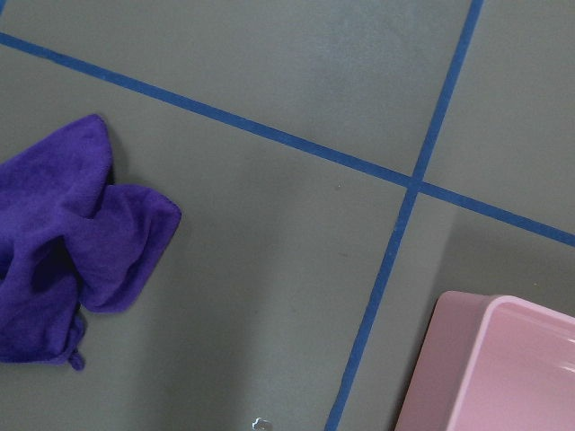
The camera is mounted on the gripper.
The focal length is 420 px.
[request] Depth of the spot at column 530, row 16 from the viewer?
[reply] 14.6in.
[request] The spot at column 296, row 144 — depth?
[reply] 14.4in.
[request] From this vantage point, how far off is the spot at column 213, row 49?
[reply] 14.5in.
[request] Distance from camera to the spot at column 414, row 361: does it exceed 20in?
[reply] No.
